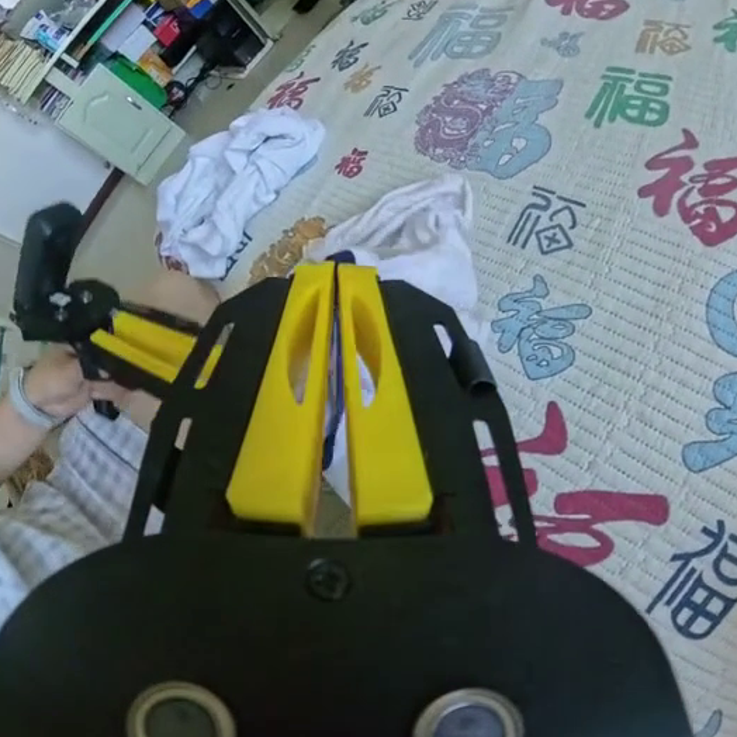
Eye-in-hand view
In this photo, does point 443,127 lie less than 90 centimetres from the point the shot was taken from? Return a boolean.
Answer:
True
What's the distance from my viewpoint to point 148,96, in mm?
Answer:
1668 millimetres
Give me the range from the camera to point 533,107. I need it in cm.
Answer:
37.9 centimetres
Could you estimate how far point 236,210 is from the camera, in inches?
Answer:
21.5 inches
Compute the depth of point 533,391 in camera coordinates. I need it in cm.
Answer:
33.0 centimetres
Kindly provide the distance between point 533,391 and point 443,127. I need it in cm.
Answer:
34.4 centimetres
